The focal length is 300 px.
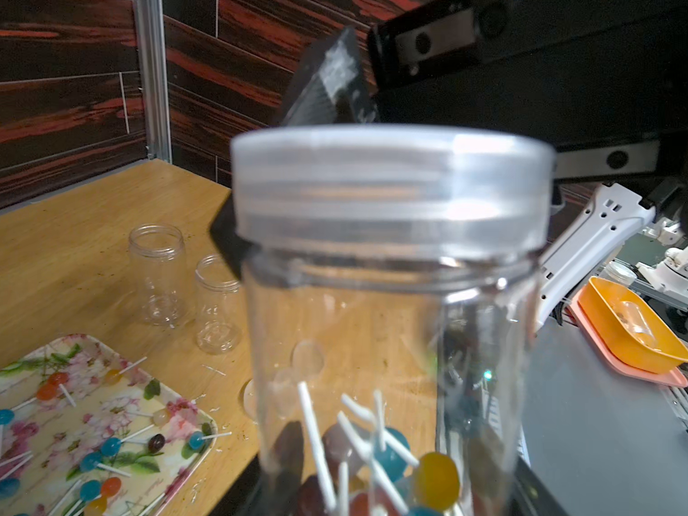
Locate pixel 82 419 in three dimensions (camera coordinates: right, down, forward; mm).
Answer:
(-254, 149, 328)

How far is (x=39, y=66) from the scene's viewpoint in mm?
506

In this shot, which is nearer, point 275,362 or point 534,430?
point 275,362

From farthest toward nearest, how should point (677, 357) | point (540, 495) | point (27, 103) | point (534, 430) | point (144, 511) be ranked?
point (677, 357), point (27, 103), point (534, 430), point (144, 511), point (540, 495)

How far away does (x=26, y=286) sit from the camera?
1.407 feet

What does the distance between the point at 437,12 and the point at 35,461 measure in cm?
43.2

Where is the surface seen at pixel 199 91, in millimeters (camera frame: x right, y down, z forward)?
(-296, -325, 683)

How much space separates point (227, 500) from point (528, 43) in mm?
125

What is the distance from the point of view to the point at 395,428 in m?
0.06

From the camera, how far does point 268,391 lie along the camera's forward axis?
0.07 metres

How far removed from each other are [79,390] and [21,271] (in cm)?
20.1

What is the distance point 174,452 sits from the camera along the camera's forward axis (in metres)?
0.32

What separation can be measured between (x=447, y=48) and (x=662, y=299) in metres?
1.29

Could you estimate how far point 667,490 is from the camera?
40.2 centimetres

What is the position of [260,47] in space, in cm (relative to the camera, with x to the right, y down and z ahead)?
(-15.5, -37.4, 60.9)

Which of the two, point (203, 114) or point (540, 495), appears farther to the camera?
point (203, 114)

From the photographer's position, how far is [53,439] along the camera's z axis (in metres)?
0.31

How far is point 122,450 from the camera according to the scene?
315 millimetres

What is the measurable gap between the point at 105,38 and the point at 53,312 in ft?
1.47

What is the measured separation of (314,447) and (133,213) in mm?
640

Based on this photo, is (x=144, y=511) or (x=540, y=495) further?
(x=144, y=511)

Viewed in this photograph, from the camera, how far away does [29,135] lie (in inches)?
20.70

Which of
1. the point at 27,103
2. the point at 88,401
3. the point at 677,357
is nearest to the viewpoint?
the point at 88,401
